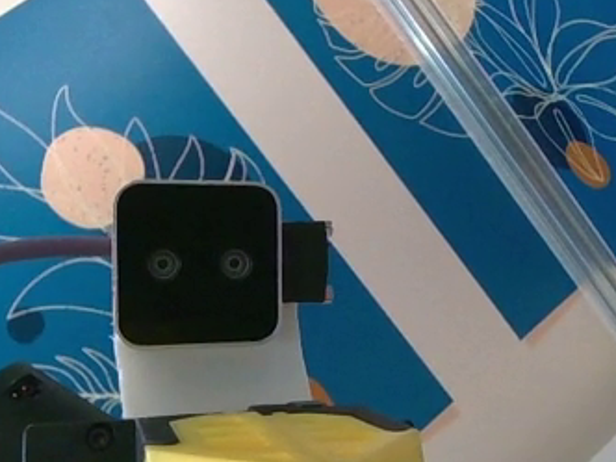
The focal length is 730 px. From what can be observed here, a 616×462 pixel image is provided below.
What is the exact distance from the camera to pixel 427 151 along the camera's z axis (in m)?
0.831

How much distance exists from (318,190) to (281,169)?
4.6cm

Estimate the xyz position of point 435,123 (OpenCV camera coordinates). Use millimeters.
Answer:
(146, -123, 836)

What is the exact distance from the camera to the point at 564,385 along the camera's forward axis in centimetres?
84.1

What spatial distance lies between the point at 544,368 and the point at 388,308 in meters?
0.205

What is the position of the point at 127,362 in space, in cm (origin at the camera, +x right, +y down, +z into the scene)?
(-4.8, 3.5, 19.4)

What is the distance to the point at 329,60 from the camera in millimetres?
819

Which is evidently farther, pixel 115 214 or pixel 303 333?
pixel 303 333

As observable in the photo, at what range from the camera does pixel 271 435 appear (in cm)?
13.0

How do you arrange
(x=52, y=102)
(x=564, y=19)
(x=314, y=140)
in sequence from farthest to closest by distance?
(x=314, y=140)
(x=52, y=102)
(x=564, y=19)

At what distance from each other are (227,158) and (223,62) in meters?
0.104

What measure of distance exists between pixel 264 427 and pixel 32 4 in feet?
2.398

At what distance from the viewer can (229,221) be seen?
0.195 meters

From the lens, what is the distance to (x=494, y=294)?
83.3 centimetres

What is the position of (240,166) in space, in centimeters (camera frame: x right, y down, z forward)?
(-7.1, -6.9, 79.0)

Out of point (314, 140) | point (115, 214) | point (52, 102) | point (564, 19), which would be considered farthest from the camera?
point (314, 140)

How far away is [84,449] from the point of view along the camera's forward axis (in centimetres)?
17.3

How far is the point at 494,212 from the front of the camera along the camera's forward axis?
2.759ft

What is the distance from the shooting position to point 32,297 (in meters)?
0.737

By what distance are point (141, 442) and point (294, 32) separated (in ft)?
2.379

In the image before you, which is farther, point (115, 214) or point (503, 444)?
point (503, 444)

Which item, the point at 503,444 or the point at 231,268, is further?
the point at 503,444

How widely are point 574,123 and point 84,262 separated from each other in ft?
1.707
